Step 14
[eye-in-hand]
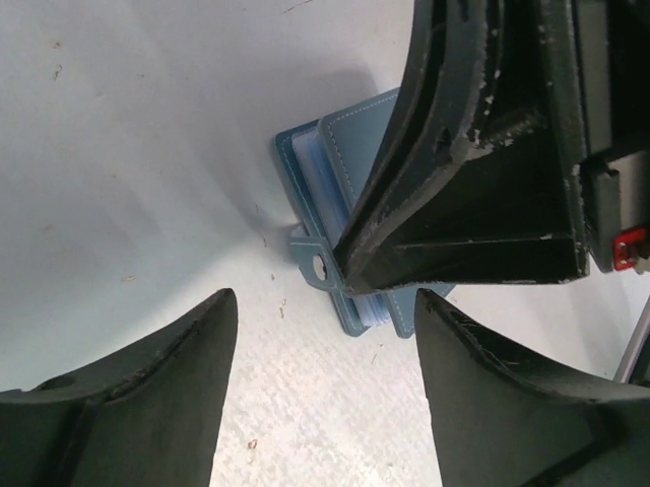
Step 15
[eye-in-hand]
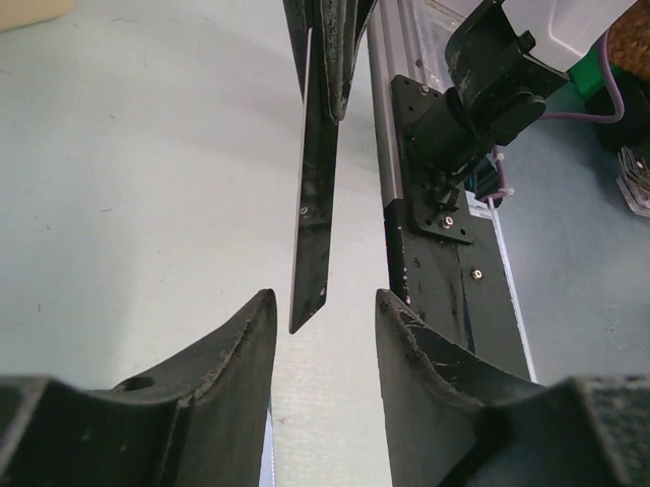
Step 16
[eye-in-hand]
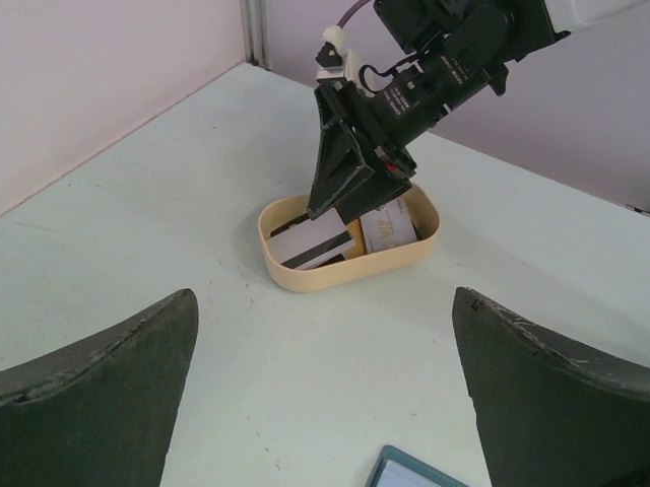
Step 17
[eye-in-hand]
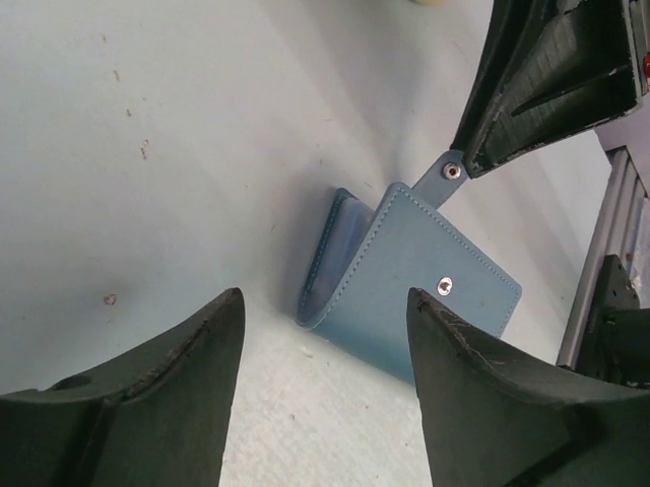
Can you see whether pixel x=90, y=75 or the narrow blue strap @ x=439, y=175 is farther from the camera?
narrow blue strap @ x=439, y=175
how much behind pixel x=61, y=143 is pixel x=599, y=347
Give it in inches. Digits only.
8.4
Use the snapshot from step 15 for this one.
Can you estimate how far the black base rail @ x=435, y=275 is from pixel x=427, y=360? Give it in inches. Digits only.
11.8
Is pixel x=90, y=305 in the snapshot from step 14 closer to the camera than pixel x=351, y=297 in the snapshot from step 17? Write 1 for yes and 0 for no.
1
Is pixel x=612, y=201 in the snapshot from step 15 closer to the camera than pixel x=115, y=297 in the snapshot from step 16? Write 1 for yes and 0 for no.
0
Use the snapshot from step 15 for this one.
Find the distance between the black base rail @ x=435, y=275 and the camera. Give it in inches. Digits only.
14.7
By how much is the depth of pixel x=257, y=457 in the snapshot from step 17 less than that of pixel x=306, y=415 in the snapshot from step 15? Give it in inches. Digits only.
4.0
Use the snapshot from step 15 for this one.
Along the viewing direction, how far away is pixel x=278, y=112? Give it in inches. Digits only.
15.0
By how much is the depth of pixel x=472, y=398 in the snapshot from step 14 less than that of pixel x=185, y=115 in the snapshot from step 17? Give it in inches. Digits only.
3.6
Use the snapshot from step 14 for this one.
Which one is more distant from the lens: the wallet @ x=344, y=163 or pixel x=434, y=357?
wallet @ x=344, y=163
